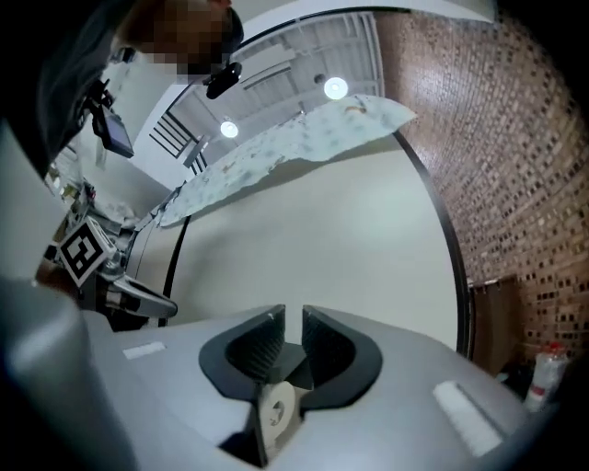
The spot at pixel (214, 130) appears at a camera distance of 306.6 cm.
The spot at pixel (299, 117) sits 47.3 cm from the camera.
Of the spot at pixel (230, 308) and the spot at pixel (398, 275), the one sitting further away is the spot at pixel (230, 308).
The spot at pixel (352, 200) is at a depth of 25.2 cm.
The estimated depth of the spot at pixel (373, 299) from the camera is 17.4 cm.
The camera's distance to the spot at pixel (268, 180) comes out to 40.0 cm.
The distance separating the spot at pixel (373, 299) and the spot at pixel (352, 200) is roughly 17.8 cm.
